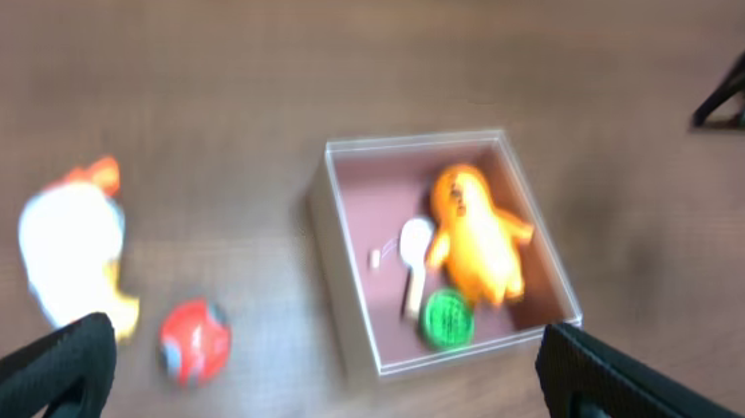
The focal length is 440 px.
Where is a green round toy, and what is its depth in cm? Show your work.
Pixel: (448, 324)
Edges: (421, 319), (473, 319)
Apparent span = 473 - 421 = 52 px
True span ≈ 5.2 cm
Depth = focal length · true span / apparent span = 440 · 5.2 / 52 = 44.0 cm
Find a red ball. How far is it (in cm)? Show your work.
Pixel: (194, 331)
Edges: (186, 303), (207, 381)
Apparent span = √((207 - 186)² + (381 - 303)²) = 81 px
True span ≈ 6.1 cm
Depth = focal length · true span / apparent span = 440 · 6.1 / 81 = 33.1 cm
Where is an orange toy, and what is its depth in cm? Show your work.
Pixel: (480, 231)
Edges: (476, 302), (483, 179)
Apparent span = √((483 - 476)² + (302 - 179)²) = 123 px
True span ≈ 12.5 cm
Depth = focal length · true span / apparent span = 440 · 12.5 / 123 = 44.7 cm
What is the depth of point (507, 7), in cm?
70.4
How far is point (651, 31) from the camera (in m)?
0.763
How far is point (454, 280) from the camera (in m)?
0.440
